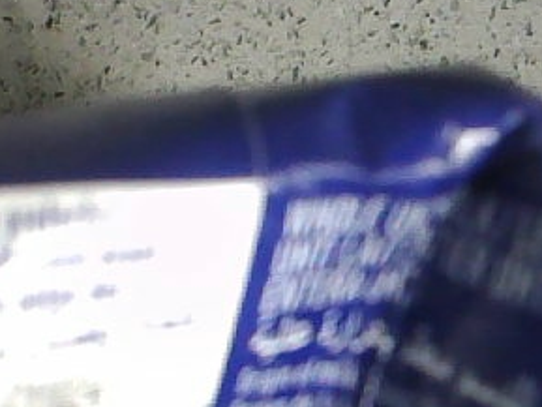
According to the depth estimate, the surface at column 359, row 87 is seventy-five millimetres from the camera.
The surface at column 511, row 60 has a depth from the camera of two hundred seventy-three millimetres.
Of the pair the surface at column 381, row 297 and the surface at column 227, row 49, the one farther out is the surface at column 227, row 49.
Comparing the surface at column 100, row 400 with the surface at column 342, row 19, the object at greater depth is the surface at column 342, row 19.
